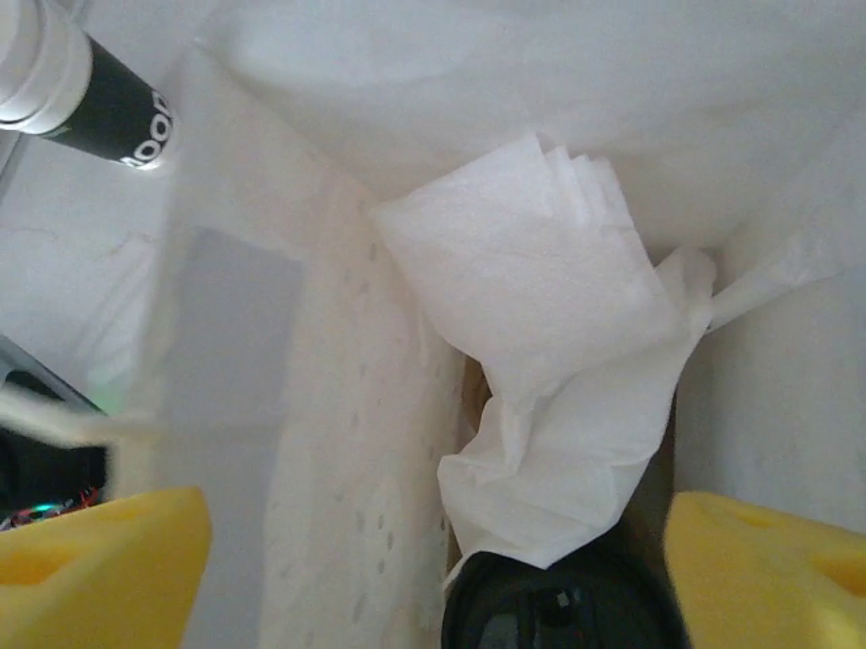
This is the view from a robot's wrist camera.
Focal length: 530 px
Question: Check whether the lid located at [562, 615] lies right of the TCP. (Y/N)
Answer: Y

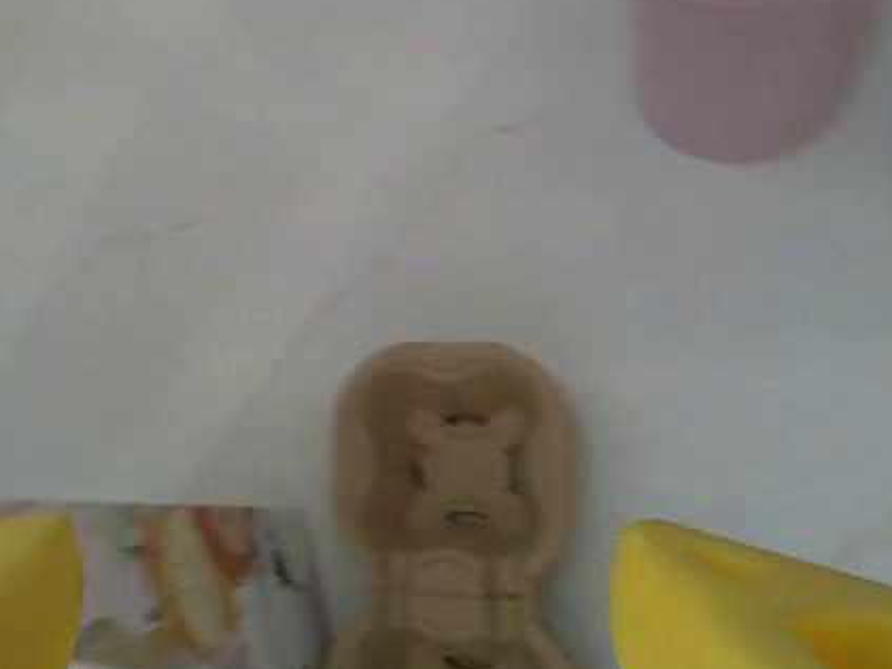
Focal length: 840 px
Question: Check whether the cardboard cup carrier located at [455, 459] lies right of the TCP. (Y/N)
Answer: Y

